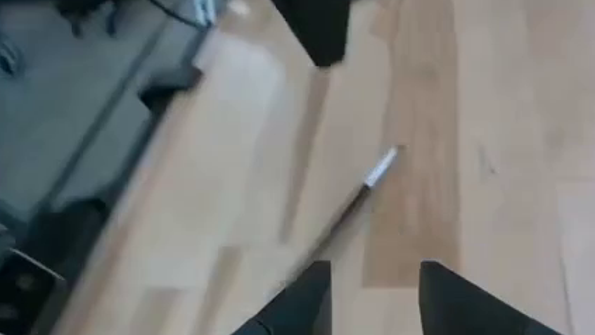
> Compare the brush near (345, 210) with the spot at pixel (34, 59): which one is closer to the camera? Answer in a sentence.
For the brush near (345, 210) versus the spot at pixel (34, 59), closer to the camera is the brush near (345, 210).
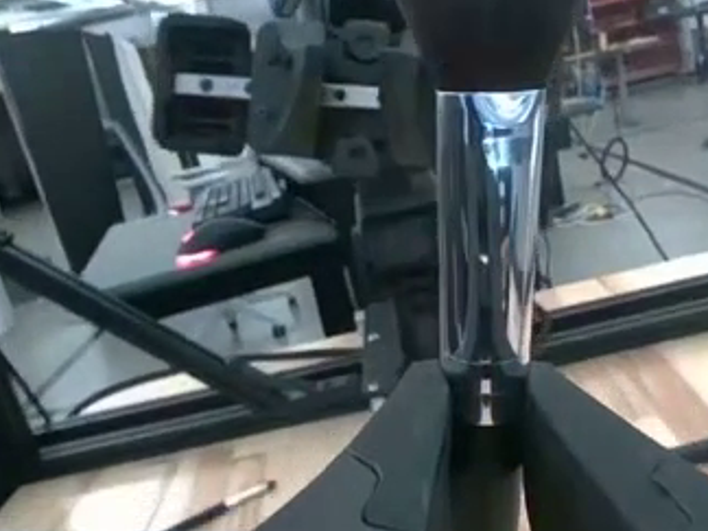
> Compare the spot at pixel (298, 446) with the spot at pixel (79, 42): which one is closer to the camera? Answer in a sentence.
For the spot at pixel (298, 446) versus the spot at pixel (79, 42), closer to the camera is the spot at pixel (298, 446).
